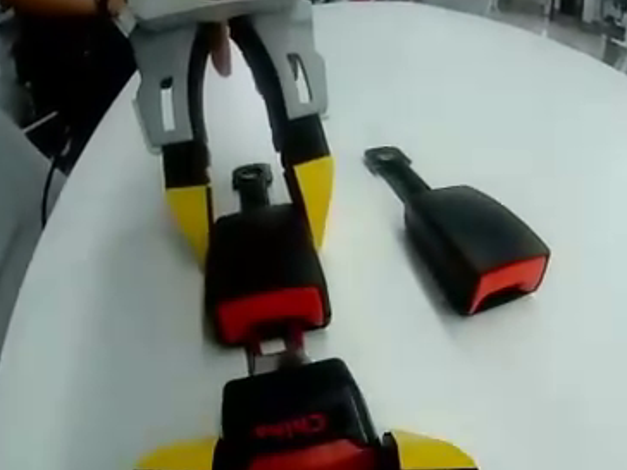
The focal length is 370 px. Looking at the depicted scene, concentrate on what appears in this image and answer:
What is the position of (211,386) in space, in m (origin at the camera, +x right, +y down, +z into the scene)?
(-0.043, 0.064, 0.140)

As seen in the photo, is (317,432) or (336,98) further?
(336,98)

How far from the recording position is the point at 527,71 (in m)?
0.503

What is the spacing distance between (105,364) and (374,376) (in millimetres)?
128

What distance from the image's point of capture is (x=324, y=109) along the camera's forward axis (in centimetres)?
18.5

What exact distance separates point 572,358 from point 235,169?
0.242m

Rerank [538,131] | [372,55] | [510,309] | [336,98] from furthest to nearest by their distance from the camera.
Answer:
[372,55] → [336,98] → [538,131] → [510,309]

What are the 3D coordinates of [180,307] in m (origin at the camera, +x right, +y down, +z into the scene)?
(-0.068, 0.036, 0.175)

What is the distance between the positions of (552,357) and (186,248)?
206mm

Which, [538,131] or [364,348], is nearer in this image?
[364,348]

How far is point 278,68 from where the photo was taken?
0.566 ft

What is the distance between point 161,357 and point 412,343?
0.378ft

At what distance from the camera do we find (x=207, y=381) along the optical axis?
5.59 inches

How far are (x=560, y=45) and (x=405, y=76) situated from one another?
0.827m

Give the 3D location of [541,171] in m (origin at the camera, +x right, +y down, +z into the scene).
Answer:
(0.185, -0.057, 0.252)

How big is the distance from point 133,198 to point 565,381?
304mm

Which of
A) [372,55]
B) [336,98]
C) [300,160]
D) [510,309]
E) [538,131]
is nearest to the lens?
[510,309]

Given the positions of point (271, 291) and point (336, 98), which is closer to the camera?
point (271, 291)

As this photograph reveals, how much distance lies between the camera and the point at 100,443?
4.63 inches

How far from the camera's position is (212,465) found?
8.0 centimetres

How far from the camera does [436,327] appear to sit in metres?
0.155

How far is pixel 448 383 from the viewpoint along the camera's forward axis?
0.134 metres

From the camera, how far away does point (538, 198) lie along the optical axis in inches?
8.83
